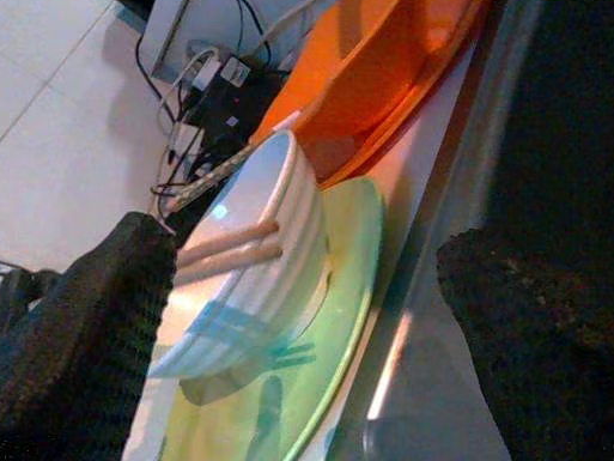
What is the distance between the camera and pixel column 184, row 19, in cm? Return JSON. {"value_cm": 69.9}
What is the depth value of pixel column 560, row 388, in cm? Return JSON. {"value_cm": 6.8}
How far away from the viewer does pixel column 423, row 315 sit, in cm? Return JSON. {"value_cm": 19.5}
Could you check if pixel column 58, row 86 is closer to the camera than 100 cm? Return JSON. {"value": true}
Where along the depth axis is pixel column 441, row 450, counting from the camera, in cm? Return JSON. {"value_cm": 15.4}
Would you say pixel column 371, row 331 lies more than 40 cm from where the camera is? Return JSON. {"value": false}
